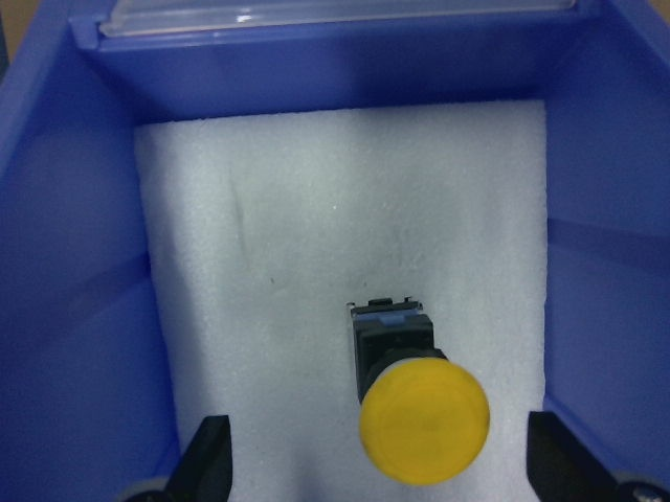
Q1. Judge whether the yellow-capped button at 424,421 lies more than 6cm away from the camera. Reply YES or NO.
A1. YES

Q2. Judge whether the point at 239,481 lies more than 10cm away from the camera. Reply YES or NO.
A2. YES

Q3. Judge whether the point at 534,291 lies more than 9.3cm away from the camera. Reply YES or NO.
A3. YES

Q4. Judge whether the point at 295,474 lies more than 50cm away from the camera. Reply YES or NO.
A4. NO

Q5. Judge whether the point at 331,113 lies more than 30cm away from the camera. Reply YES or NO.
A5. NO

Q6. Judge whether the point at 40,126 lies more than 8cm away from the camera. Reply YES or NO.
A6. YES

